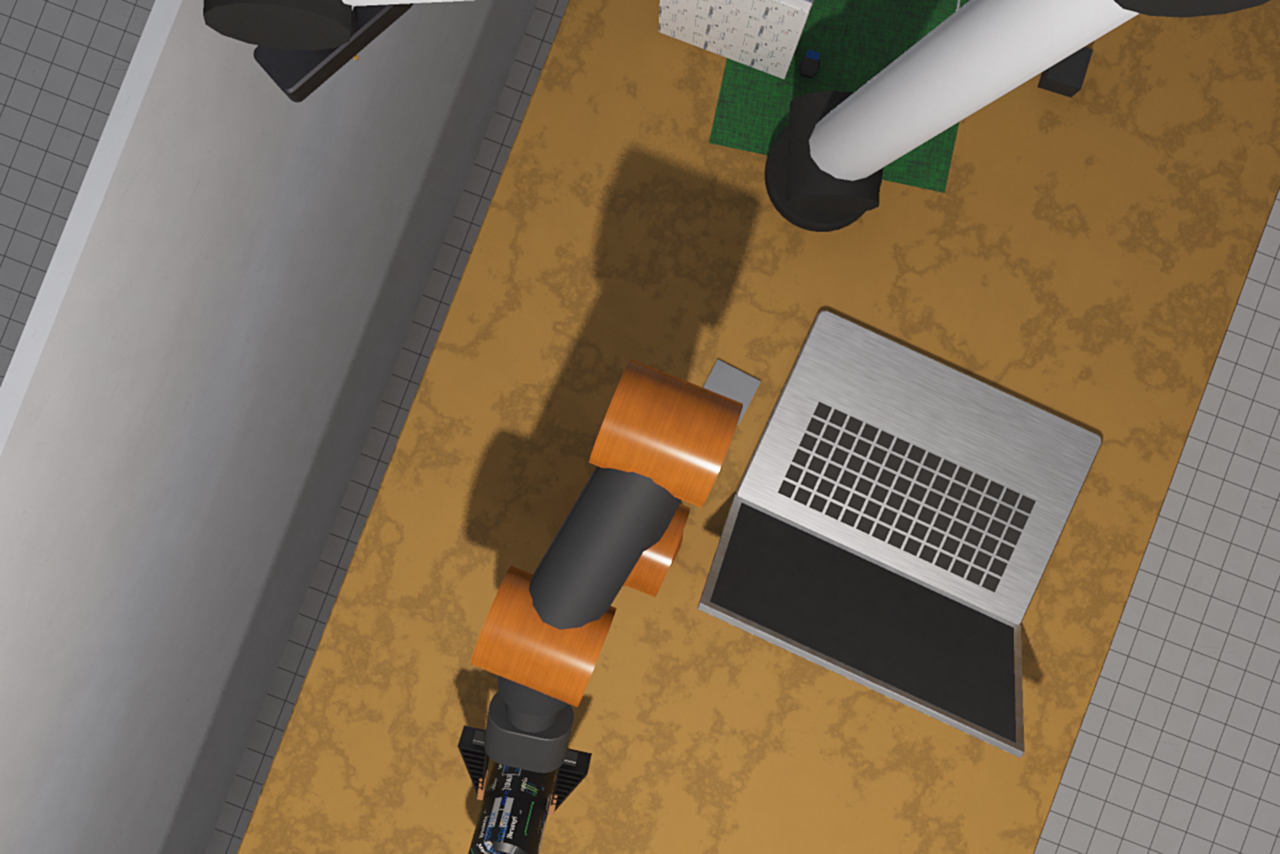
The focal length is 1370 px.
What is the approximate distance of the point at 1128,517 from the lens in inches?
59.96

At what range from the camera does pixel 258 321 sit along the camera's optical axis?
1.598 m

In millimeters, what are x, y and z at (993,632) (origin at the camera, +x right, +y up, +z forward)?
(381, -222, 1476)

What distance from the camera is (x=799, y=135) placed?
4.606 ft

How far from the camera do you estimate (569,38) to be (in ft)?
5.058

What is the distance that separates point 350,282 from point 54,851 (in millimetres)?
825

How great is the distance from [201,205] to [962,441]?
833 millimetres

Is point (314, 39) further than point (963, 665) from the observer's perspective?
No

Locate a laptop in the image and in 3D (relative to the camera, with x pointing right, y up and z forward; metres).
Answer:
[900, 526], at (0.287, -0.110, 1.510)

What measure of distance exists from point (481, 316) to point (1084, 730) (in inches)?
58.25

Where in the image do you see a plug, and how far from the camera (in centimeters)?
(809, 64), 153.0 centimeters

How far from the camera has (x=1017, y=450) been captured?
151.4 centimetres

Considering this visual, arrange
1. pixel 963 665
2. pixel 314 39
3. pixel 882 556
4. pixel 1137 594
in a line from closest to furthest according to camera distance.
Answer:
1. pixel 314 39
2. pixel 963 665
3. pixel 882 556
4. pixel 1137 594

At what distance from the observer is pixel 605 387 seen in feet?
5.013

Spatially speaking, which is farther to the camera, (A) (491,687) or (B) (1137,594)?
(B) (1137,594)

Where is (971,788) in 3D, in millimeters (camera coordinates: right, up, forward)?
(366, -399, 1513)

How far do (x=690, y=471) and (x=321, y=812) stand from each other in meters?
0.670

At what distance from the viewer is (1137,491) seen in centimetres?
152.4

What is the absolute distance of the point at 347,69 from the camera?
1571 millimetres
